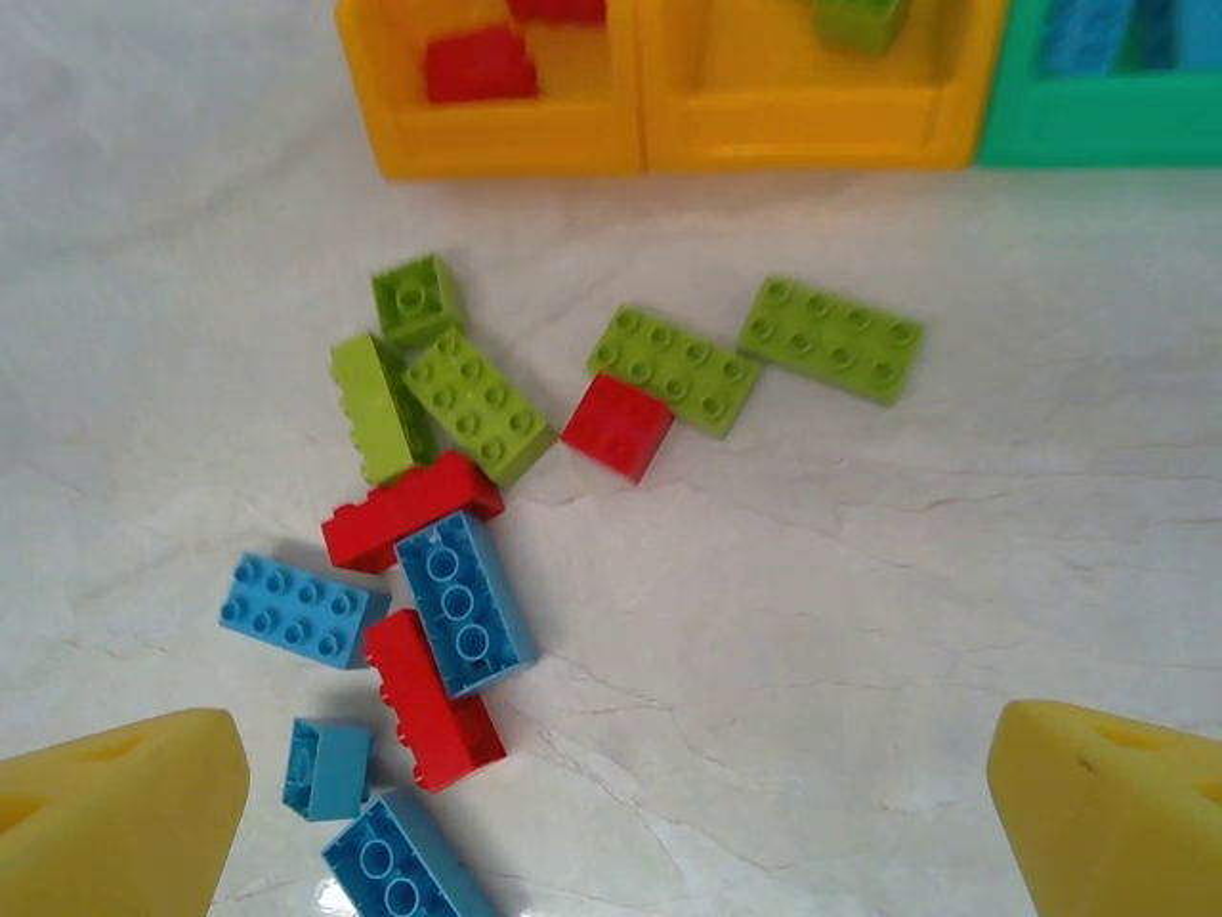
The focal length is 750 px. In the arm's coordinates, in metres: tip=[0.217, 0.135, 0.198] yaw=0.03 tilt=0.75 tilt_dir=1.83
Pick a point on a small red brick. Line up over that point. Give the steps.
Small red brick: at (617, 426)
Where the gripper would land: (723, 694)
Gap right in the picture ≈ -0.033 m
Gap up in the picture ≈ 0.098 m
Picture right, in the arm's axes = (cos(yaw), sin(yaw)) = (cos(0.03), sin(0.03)) = (1.000, 0.030)
Picture up, in the arm's axes = (-sin(yaw), cos(yaw)) = (-0.030, 1.000)
Move = gap right × picture right + gap up × picture up = -0.033 × (1.000, 0.030) + 0.098 × (-0.030, 1.000) = (-0.036, 0.097) m
Goal = tip + move = (0.217, 0.135) + (-0.036, 0.097) = (0.181, 0.232) m
Length of the move = √((-0.036)² + 0.097²) = 0.103 m
Lined up before the move (within 0.02 m)? 0.103 ≥ 0.02, so no
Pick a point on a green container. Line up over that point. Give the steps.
Green container: at (1098, 134)
Where the gripper would land: (723, 694)
Gap right in the picture ≈ 0.140 m
Gap up in the picture ≈ 0.182 m
Picture right, in the arm's axes = (cos(yaw), sin(yaw)) = (cos(0.03), sin(0.03)) = (1.000, 0.030)
Picture up, in the arm's axes = (-sin(yaw), cos(yaw)) = (-0.030, 1.000)
Move = gap right × picture right + gap up × picture up = 0.140 × (1.000, 0.030) + 0.182 × (-0.030, 1.000) = (0.135, 0.186) m
Goal = tip + move = (0.217, 0.135) + (0.135, 0.186) = (0.352, 0.321) m
Length of the move = √(0.135² + 0.186²) = 0.230 m
Lined up before the move (within 0.02 m)? 0.230 ≥ 0.02, so no
